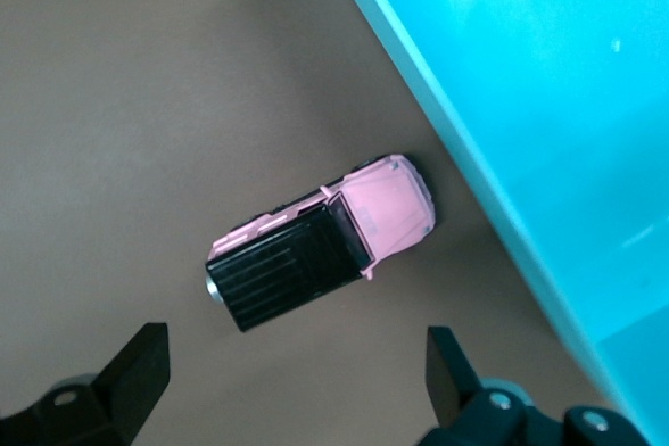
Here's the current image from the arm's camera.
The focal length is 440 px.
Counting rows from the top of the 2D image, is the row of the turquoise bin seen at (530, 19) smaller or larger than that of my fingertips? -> Smaller
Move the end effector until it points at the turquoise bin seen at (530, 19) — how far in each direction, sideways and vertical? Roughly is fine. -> Right: 125 mm and up: 137 mm
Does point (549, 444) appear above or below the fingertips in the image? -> Below
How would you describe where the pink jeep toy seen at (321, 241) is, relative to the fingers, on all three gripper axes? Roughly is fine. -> Right: 7 mm, up: 20 mm and forward: 56 mm
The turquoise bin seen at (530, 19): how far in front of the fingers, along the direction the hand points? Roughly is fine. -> Roughly 98 mm
